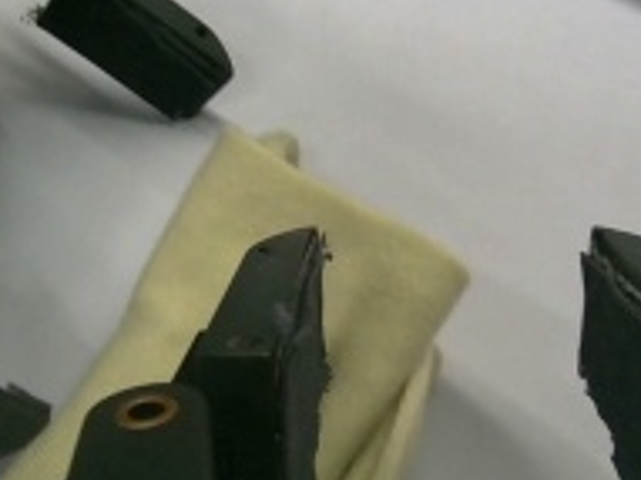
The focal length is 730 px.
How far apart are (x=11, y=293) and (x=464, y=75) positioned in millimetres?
117

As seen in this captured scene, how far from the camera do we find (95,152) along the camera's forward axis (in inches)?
7.24

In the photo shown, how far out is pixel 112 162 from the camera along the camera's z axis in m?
0.18

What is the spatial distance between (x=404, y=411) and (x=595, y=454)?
3.5 cm

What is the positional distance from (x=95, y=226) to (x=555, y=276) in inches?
4.03

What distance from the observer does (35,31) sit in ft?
0.70

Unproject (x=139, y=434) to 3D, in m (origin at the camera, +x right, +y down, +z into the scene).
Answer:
(-0.015, 0.017, 0.064)

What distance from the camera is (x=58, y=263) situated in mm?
167

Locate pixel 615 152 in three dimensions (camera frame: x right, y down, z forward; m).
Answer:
(0.067, -0.020, 0.161)

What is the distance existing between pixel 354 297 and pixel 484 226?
0.05 m

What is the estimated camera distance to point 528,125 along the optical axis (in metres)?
0.17

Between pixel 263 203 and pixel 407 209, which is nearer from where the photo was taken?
pixel 263 203

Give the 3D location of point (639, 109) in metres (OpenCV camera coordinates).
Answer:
(0.076, -0.031, 0.167)

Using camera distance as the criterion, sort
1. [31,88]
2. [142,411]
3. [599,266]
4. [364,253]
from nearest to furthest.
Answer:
[142,411] → [599,266] → [364,253] → [31,88]

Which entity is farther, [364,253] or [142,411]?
[364,253]

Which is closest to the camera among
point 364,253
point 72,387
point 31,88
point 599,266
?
point 599,266

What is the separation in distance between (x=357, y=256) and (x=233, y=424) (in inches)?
1.85

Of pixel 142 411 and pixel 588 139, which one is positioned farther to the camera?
pixel 588 139

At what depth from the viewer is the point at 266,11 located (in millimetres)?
206

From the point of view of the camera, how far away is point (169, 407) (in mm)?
67

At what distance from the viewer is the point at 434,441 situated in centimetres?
13.1

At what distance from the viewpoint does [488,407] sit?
0.13m

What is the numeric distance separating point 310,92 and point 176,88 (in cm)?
3.3
